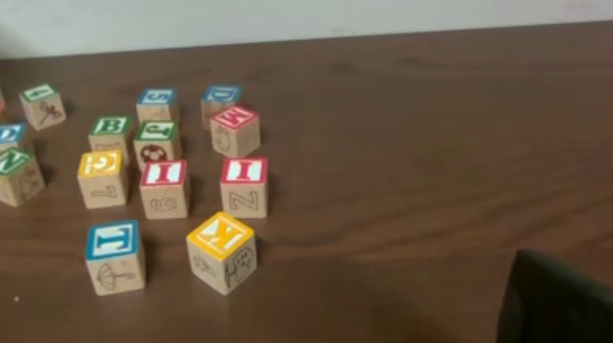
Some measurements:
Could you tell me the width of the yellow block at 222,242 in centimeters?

Close to 4.5 cm.

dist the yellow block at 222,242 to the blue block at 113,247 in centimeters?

Around 6.4 cm, point to point.

